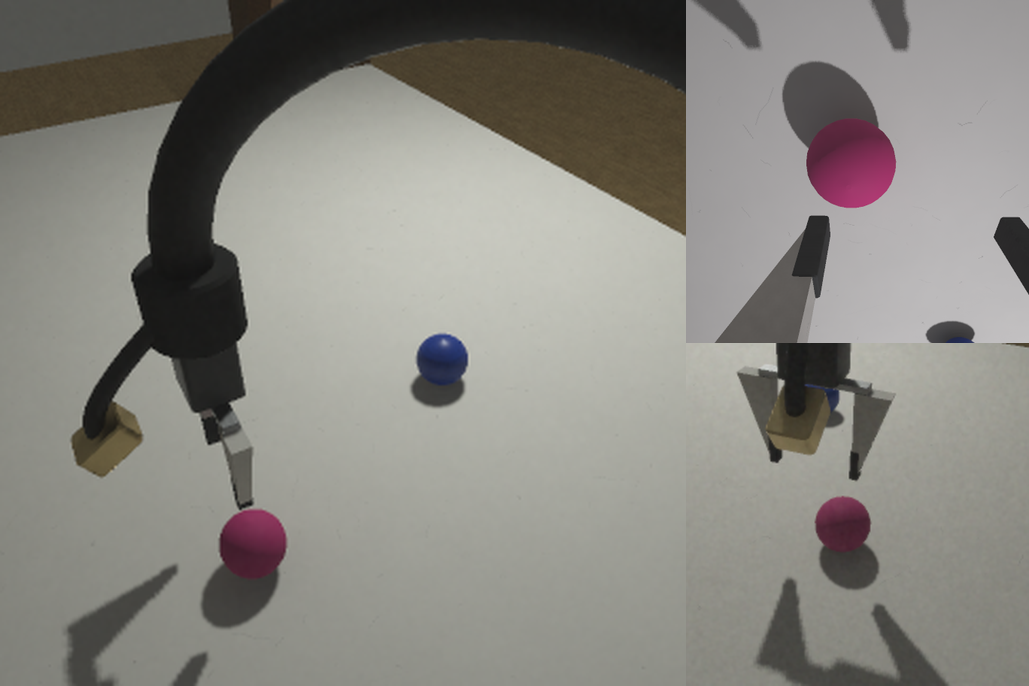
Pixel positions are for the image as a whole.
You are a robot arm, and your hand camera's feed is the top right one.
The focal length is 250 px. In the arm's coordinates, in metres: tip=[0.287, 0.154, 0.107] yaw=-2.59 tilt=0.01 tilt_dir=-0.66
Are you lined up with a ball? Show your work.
Ball: at (851, 163)
Going straight down, the gripper lands at: (893, 145)
Offset right in the picture ~ -0.028 m
Offset up in the picture ~ 0.011 m (measured parallel to the ground, though from here the point appears below the landing spot)
Picture right, in the arm's axes = (cos(yaw), sin(yaw)) = (cos(-2.59), sin(-2.59)) = (-0.852, -0.524)
Picture up, in the arm's axes = (-sin(yaw), cos(yaw)) = (0.524, -0.852)
Move = offset right * picture right + offset up * picture up = -0.028 * (-0.852, -0.524) + 0.011 * (0.524, -0.852) = (0.030, 0.005) m
Target = tip + move = (0.287, 0.154) + (0.030, 0.005) = (0.317, 0.159) m
Distance to move = sqrt(0.030**2 + 0.005**2) = 0.030 m
Lined up (within 0.02 m)? 0.030 >= 0.02, so no
